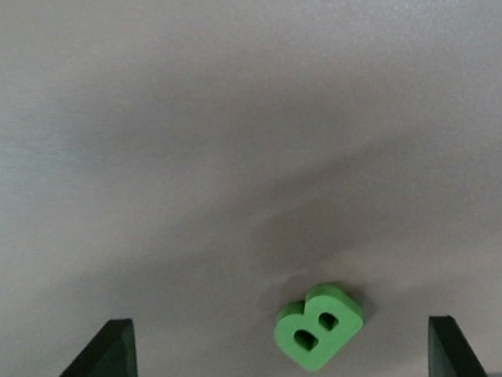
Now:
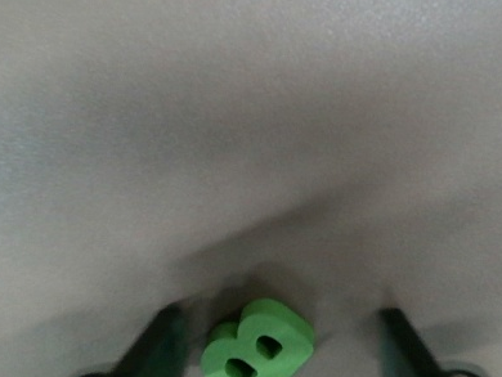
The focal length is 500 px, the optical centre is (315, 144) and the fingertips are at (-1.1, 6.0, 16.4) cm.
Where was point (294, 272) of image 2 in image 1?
[347, 263]
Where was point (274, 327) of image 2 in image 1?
[332, 306]
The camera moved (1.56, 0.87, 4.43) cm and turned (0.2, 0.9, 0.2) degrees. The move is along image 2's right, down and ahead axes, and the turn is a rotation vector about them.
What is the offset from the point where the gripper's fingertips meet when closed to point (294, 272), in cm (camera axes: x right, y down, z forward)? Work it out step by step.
In image 1: (347, 263)
Lens distortion: small
With the camera's turn undone = (347, 263) rotated by (-0.2, -0.9, -0.2) degrees = (340, 265)
Disparity in x = 340 - 294 = 46 px
Pixels from centre = 340 - 315 = 25 px
Depth = (focal length * move right - pixels from centre * move ahead) / disparity = (500 * 1.56 - 25 * 4.43) / 46 = (780 - 110.75) / 46 = 669.25 / 46 = 14.5 cm
Right of the camera = (x - centre x) * depth / focal length = (294 - 315) * 14.5 / 500 = -0.6 cm
Down from the camera = (y - centre y) * depth / focal length = (272 - 144) * 14.5 / 500 = 3.7 cm
Offset = (right, down, depth) - fingertips = (-0.6, 3.7, 14.5) - (-1.1, 6.0, 16.4) = (0.5, -2.3, -1.9) cm
Is that point where the fingertips would close? no
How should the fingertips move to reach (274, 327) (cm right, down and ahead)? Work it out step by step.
In image 1: (332, 306)
Lens distortion: small
With the camera's turn undone = (332, 306) rotated by (-0.2, -0.9, -0.2) degrees = (325, 308)
Disparity in x = 325 - 274 = 51 px
Pixels from centre = 325 - 315 = 10 px
Depth = (focal length * move right - pixels from centre * move ahead) / disparity = (500 * 1.56 - 10 * 4.43) / 51 = (780 - 44.3) / 51 = 735.7 / 51 = 14.4 cm
Right of the camera = (x - centre x) * depth / focal length = (274 - 315) * 14.4 / 500 = -1.2 cm
Down from the camera = (y - centre y) * depth / focal length = (327 - 144) * 14.4 / 500 = 5.3 cm
Offset = (right, down, depth) - fingertips = (-1.2, 5.3, 14.4) - (-1.1, 6.0, 16.4) = (-0.1, -0.7, -2.0) cm
Is that point where the fingertips would close? yes
